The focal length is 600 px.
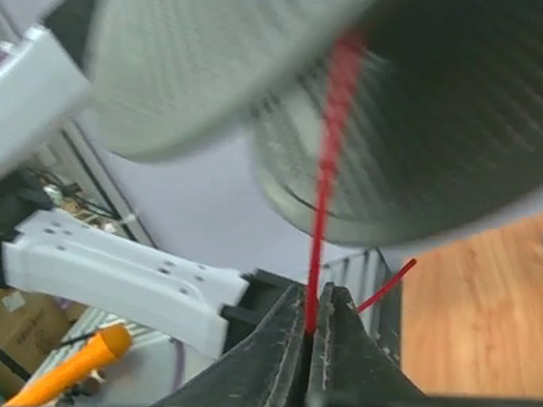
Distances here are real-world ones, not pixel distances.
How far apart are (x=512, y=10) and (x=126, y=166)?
727 millimetres

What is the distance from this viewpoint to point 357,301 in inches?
28.14

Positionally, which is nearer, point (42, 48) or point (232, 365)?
point (232, 365)

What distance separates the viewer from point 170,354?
82.4 cm

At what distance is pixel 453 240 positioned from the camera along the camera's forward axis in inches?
28.44

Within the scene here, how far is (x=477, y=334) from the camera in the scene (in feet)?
1.80

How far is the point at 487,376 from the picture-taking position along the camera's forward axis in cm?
49.6

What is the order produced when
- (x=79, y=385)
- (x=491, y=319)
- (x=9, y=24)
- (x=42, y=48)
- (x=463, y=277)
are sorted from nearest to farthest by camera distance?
(x=42, y=48)
(x=491, y=319)
(x=463, y=277)
(x=9, y=24)
(x=79, y=385)

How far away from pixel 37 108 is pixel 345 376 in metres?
0.40

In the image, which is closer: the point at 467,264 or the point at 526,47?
the point at 526,47

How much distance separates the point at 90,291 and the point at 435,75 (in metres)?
0.42

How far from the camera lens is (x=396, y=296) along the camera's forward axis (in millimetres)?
683

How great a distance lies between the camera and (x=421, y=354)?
56.6 cm

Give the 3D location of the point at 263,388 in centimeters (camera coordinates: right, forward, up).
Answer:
(-0.1, 8.2, -2.5)

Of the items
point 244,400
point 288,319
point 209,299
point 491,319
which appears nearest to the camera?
point 244,400

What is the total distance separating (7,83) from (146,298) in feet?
0.62

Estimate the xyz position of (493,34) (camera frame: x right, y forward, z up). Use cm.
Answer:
(5.4, 14.4, 4.2)

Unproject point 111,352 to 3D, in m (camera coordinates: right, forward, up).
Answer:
(-0.221, 0.862, -0.210)

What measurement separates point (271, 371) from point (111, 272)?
43.3 centimetres

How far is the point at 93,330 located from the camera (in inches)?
40.27

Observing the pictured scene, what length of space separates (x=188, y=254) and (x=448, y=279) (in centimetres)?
37.6

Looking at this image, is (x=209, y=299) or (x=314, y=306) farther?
(x=209, y=299)

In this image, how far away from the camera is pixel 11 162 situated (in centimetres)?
47.9
